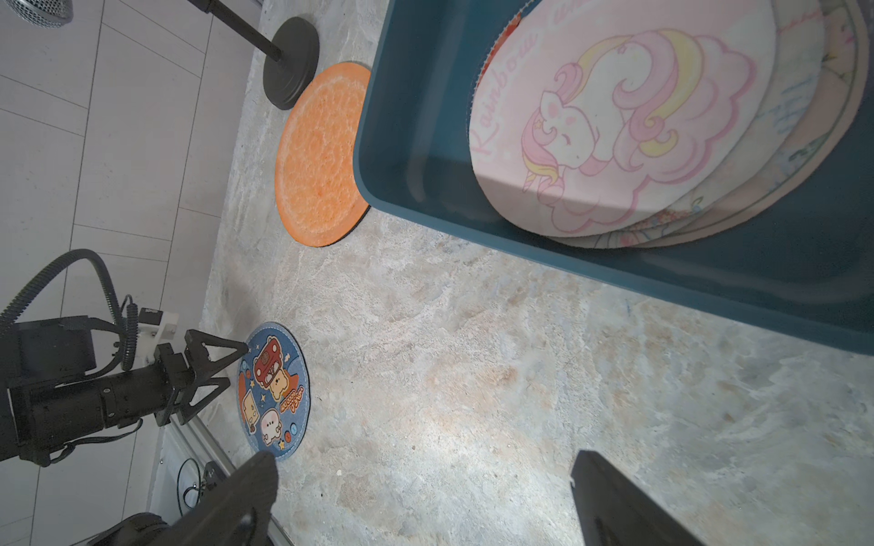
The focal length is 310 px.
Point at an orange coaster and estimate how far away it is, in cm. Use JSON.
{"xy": [320, 201], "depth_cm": 40.3}
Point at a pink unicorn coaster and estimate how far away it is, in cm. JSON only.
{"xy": [620, 92], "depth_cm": 20.7}
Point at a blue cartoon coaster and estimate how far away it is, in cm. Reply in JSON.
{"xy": [274, 380], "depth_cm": 44.5}
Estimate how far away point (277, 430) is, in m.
0.435
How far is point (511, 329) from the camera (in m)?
0.264
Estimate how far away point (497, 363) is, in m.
0.269
